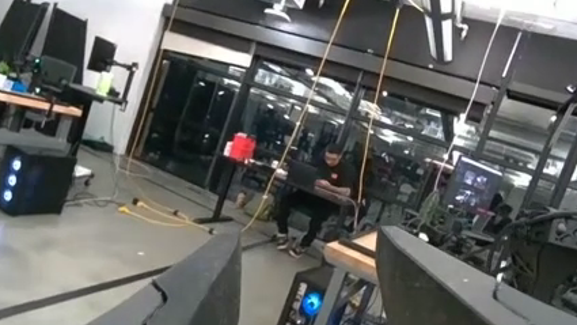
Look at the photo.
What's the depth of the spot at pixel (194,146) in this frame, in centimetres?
The camera is 556.5cm from the spot at pixel (194,146).

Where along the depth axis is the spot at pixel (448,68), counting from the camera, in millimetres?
Around 4521mm.

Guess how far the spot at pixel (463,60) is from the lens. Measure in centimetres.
I'd estimate 447.9cm.

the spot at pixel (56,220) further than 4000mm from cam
No.

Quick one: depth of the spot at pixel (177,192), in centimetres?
545.3cm.

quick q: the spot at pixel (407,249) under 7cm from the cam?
No.

